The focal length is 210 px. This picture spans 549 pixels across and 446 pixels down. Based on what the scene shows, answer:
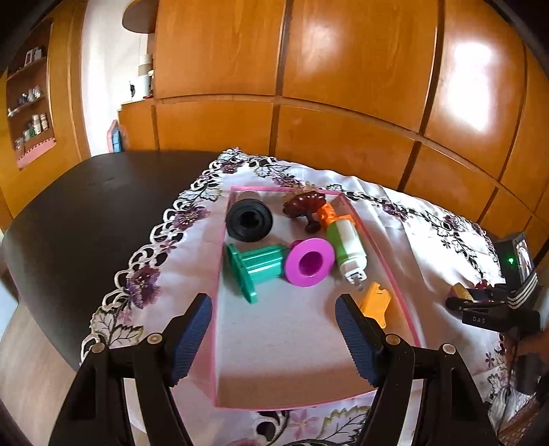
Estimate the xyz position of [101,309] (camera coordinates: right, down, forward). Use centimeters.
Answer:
(-20.2, 8.1, 17.7)

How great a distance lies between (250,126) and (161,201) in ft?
1.044

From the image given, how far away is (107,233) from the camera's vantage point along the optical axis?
273 millimetres

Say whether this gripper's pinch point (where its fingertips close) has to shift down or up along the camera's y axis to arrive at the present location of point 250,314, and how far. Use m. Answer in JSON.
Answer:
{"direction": "down", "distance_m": 0.040}

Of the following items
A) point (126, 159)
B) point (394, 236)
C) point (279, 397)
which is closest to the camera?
point (279, 397)

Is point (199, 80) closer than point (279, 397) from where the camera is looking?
No

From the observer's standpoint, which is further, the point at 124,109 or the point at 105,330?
the point at 124,109

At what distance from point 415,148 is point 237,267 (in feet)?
1.819

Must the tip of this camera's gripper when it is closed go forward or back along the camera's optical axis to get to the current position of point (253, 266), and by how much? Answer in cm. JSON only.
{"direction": "forward", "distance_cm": 7.8}

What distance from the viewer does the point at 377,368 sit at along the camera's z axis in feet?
0.198

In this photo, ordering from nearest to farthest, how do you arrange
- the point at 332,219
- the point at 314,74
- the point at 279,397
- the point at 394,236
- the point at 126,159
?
1. the point at 279,397
2. the point at 332,219
3. the point at 394,236
4. the point at 314,74
5. the point at 126,159

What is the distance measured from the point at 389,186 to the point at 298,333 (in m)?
0.524

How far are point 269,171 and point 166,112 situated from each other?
40.2 cm

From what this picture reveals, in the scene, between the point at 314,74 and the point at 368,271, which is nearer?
the point at 368,271

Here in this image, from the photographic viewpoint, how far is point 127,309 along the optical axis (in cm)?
18.4

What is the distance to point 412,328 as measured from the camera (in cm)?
16.8

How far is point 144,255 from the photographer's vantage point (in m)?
0.248

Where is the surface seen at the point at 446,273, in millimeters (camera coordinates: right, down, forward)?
(312, 60, 280)

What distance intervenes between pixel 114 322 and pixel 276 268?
19.4cm

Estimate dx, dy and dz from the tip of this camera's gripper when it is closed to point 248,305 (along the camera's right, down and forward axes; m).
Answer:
(-0.025, 0.033, 0.079)

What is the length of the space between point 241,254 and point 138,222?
213mm

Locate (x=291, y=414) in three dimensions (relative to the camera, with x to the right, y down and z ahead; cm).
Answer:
(1.6, 15.0, 13.5)

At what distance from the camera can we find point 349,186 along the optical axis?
0.440m

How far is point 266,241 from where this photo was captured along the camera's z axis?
281mm

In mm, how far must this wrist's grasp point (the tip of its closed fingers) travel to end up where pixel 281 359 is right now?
84

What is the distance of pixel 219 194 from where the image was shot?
1.196 ft

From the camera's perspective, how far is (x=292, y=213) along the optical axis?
0.302 meters
